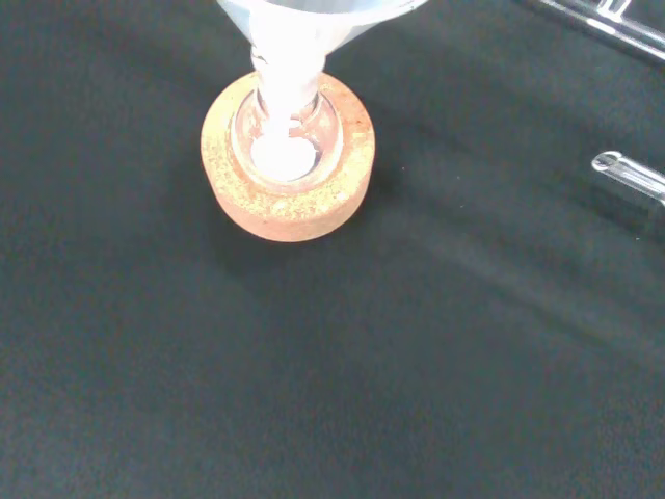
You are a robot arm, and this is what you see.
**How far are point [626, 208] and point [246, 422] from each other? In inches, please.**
8.2

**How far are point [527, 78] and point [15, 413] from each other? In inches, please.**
11.6

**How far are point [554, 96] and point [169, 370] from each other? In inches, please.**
9.3

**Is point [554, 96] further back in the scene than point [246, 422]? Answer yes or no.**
yes

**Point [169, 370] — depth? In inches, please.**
11.1

